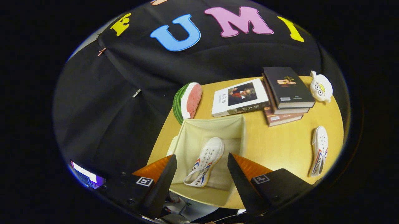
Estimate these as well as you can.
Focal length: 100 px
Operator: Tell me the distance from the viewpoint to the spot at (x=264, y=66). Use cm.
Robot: 53.9
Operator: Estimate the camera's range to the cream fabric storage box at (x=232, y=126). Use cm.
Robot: 28.6
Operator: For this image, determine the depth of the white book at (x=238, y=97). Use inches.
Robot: 17.6
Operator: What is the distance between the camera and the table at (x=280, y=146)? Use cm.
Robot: 28.5
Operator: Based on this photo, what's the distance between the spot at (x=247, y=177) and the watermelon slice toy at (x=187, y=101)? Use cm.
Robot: 48.4
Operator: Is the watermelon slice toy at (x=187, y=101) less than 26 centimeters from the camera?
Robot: no
